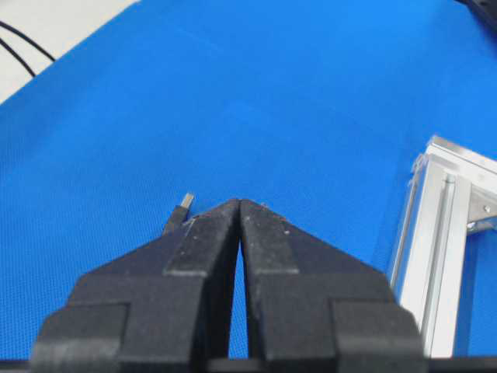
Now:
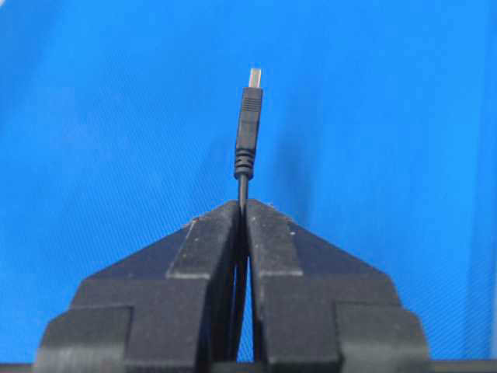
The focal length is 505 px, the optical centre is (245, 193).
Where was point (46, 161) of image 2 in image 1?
[28, 214]
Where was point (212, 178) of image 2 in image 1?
hidden
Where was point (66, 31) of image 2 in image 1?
[70, 120]
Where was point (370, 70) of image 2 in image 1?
[298, 200]
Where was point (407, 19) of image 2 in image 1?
[333, 168]
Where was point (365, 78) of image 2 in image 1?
[292, 204]
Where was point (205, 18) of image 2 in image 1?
[180, 134]
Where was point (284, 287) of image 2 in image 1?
on the gripper
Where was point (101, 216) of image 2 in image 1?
[60, 265]
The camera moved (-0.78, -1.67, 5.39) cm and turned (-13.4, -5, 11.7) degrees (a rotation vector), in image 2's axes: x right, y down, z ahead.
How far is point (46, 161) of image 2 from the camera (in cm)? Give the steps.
In image 1: (28, 214)
Lens distortion: small
Without the rotation = (28, 214) rotated by (13.4, 5, -11.7) degrees = (73, 135)
Disparity in x = 73 - 46 = 27 px
Pixels from centre = 73 - 245 = -172 px
Depth = (focal length * move right - pixels from centre * move ahead) / disparity = (505 * (-0.78) - (-172) * 5.39) / 27 = (-393.9 - (-927.08)) / 27 = 533.18 / 27 = 19.7 cm
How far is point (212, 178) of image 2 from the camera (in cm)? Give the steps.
In image 1: hidden, so can't triangulate
Estimated depth ~ 20.3 cm
